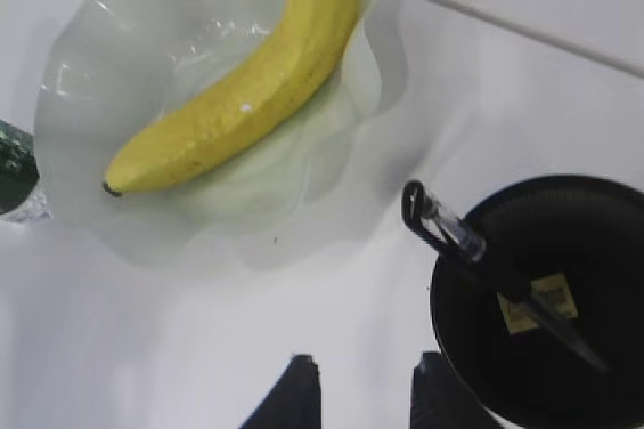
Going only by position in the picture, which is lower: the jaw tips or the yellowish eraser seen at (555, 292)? the jaw tips
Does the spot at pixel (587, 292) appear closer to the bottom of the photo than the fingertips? no
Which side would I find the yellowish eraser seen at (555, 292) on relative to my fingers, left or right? right
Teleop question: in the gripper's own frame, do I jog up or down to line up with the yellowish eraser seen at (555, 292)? down
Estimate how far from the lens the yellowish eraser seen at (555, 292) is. ~24.9 centimeters
